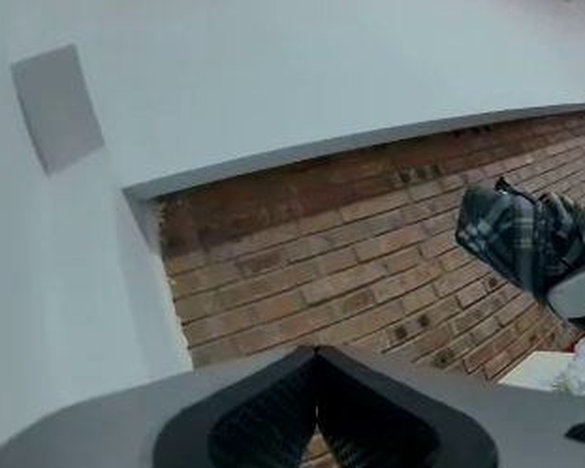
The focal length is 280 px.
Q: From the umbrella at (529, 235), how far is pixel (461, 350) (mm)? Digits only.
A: 739
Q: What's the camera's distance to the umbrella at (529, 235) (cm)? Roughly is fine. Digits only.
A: 15
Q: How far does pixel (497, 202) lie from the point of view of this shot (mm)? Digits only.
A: 168
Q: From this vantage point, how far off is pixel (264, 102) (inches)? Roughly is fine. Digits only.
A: 26
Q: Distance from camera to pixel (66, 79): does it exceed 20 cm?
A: yes
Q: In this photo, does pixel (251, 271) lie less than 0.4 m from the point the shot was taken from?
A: no
